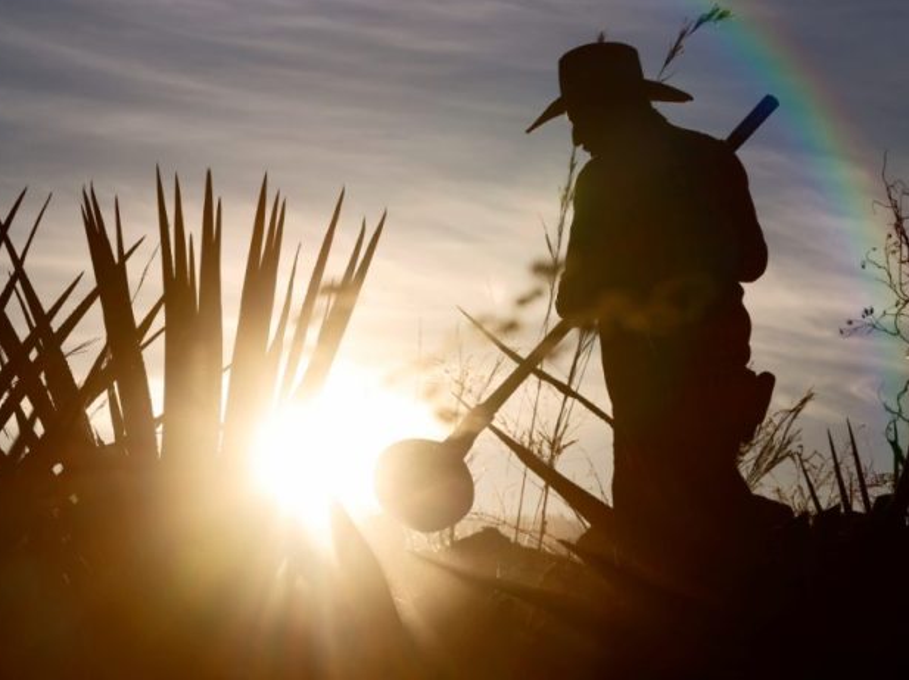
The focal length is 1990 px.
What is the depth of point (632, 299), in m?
5.232
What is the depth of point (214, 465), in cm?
261.6
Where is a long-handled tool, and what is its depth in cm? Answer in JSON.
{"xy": [441, 464], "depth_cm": 406.8}
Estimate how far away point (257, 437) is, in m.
2.636
